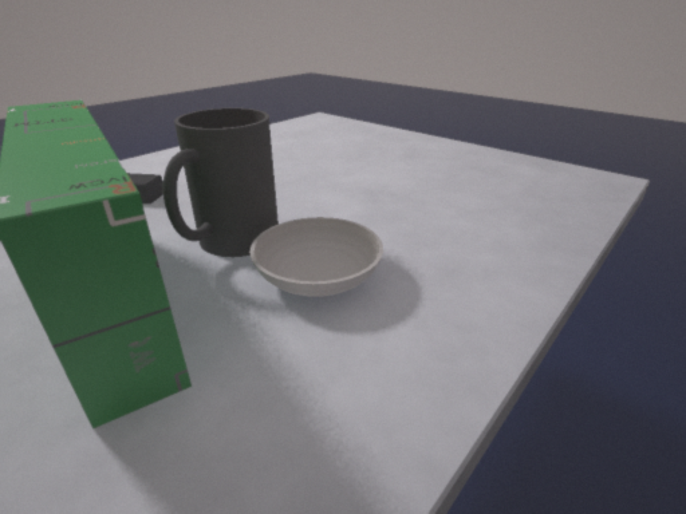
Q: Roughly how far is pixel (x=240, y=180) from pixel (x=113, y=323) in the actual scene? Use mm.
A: 166
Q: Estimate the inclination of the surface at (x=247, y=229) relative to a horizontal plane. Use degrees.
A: 90
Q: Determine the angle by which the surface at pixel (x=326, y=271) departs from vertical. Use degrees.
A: 90
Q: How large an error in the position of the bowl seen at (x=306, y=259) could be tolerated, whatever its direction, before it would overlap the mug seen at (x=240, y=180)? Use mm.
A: 13
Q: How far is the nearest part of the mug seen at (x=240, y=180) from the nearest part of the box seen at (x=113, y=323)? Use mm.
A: 27
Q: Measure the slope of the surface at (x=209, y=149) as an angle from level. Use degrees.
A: 90
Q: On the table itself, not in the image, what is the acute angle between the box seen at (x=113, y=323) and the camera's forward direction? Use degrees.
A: 33
